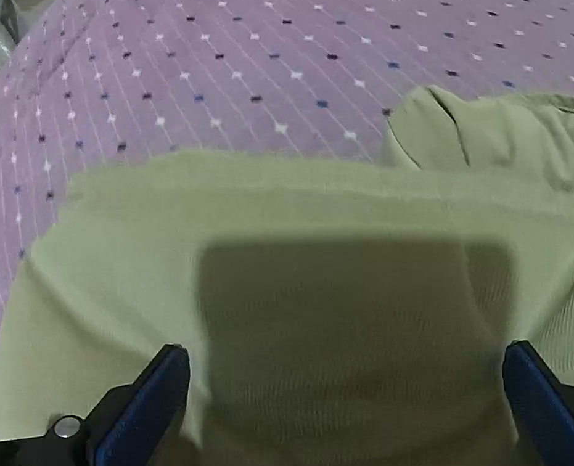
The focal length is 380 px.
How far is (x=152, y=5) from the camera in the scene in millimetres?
371

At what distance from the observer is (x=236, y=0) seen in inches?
13.76

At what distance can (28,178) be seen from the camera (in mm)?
288

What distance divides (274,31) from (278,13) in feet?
0.100

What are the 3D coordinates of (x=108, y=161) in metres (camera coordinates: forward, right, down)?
(0.282, -0.146, -0.057)

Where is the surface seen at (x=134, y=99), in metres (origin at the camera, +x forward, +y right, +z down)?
(0.306, -0.139, -0.117)

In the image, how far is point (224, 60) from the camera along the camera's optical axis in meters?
0.310

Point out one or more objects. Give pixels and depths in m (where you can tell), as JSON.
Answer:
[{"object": "pale green garment", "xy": [331, 280]}, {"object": "purple dotted bed", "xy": [282, 2], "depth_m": 0.338}]

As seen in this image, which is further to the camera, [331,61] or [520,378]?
[331,61]

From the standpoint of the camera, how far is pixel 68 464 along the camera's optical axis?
0.057 meters

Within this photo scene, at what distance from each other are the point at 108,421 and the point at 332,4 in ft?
1.243

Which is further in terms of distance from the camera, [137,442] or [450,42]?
[450,42]

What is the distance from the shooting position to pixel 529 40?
0.290 m

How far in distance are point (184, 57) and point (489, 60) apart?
278mm

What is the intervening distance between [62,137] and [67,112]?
0.032 metres

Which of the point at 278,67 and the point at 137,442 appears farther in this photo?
the point at 278,67

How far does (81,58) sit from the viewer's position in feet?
1.145

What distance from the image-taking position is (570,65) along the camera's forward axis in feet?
0.899
